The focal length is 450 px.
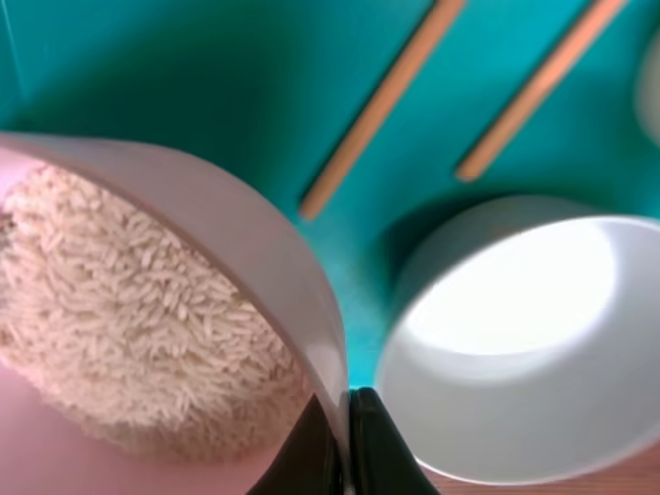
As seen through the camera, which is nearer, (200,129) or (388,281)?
(200,129)

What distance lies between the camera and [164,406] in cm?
14.0

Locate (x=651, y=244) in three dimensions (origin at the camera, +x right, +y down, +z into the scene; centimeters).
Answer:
(11.4, -0.1, 15.3)

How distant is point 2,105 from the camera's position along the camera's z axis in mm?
147

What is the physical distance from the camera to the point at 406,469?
6.0cm

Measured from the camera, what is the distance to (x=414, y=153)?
0.519ft

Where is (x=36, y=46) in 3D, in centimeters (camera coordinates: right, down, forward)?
(-9.1, -6.3, 14.1)

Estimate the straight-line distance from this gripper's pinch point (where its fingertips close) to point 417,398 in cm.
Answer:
10.3

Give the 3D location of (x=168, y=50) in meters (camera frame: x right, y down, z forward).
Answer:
(-0.051, -0.062, 0.142)

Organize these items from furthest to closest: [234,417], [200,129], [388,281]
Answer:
[388,281] > [200,129] > [234,417]

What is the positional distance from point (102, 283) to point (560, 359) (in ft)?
0.613

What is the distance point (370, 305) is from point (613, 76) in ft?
0.400

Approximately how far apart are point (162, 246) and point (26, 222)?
38mm

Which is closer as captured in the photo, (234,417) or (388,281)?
(234,417)

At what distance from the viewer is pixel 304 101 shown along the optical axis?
0.491 ft

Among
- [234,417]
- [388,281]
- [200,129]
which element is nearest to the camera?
[234,417]

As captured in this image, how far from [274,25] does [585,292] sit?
0.160 m

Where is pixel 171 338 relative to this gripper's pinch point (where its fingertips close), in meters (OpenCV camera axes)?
(-0.050, -0.007, 0.039)

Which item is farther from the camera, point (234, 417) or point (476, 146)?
point (476, 146)

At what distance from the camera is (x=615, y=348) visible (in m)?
0.183

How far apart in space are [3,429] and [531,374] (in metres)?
0.200

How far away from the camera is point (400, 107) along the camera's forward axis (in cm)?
15.1

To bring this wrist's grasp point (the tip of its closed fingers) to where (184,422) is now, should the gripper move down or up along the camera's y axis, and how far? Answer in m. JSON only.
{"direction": "down", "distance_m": 0.020}

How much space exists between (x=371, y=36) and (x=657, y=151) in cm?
11.4

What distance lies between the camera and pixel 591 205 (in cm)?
16.8

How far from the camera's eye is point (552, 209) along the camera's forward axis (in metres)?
0.157

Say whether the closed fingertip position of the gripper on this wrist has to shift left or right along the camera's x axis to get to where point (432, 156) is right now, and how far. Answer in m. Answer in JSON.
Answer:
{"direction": "right", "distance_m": 0.034}
